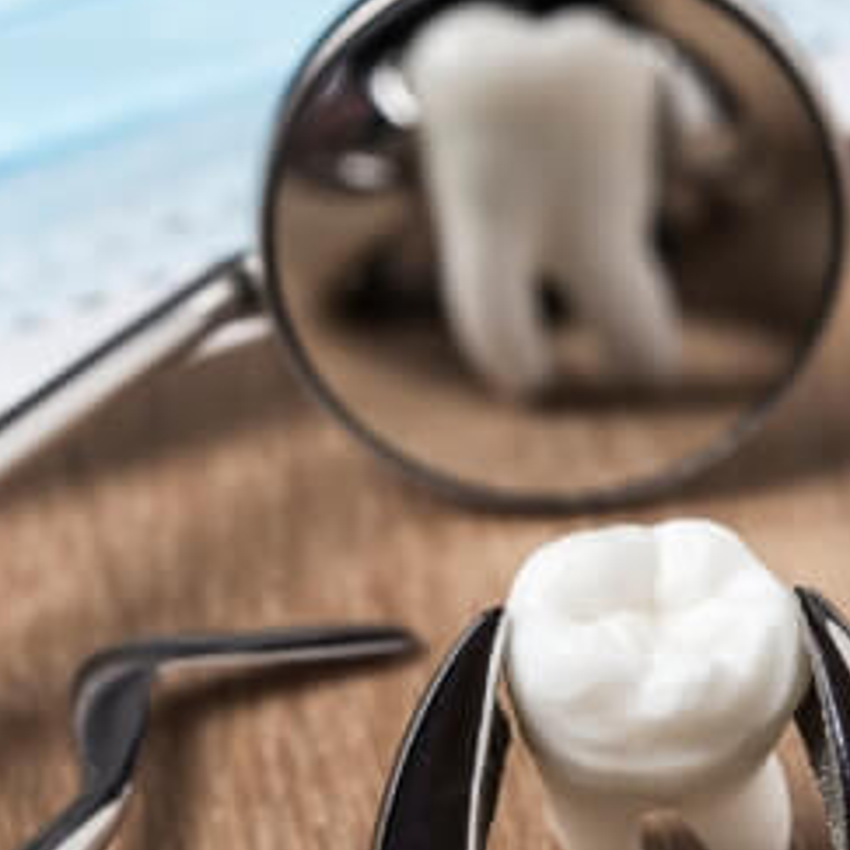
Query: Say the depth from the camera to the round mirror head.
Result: 16.7 centimetres.
